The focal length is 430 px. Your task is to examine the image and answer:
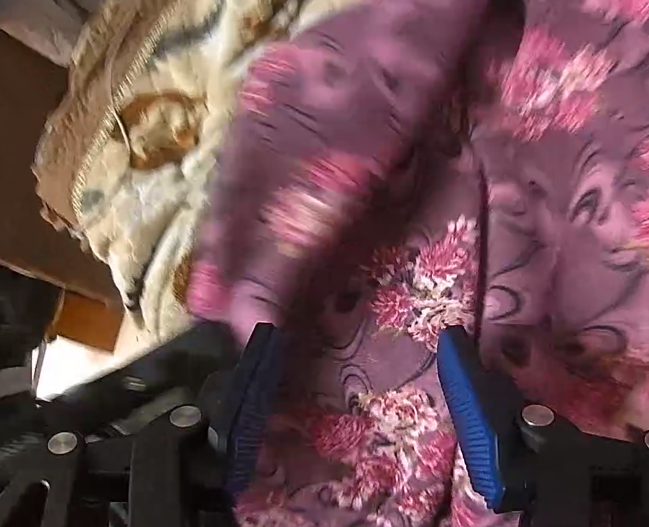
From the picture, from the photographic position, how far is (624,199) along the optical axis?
0.116m

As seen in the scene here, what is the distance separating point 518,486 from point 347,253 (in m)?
0.107

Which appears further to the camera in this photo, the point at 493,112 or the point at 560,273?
the point at 493,112

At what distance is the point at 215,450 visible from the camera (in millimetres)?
74

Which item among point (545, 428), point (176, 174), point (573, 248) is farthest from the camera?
point (176, 174)

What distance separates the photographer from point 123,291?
399 mm

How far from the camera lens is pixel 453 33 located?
6.02 inches

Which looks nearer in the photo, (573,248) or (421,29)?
(573,248)

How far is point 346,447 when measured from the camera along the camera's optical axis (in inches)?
6.21

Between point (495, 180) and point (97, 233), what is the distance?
0.403m

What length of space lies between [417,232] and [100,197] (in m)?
0.373

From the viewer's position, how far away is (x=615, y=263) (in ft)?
0.370

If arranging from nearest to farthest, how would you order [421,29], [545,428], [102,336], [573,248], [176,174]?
[545,428], [573,248], [421,29], [176,174], [102,336]

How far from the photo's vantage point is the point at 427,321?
0.149 m

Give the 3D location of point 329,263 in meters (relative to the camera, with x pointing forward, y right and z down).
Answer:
(0.155, 0.002, 0.000)

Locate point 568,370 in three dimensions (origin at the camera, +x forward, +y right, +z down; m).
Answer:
(0.119, 0.077, 0.036)

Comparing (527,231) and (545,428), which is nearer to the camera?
(545,428)

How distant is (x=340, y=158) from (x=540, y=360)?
0.095 metres

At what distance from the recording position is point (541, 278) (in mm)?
133

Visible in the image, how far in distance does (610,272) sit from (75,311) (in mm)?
1625

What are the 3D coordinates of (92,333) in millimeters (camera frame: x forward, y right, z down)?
(1434, -870, 279)

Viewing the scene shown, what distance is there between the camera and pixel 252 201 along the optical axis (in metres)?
0.148

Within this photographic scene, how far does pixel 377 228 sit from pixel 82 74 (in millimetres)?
476
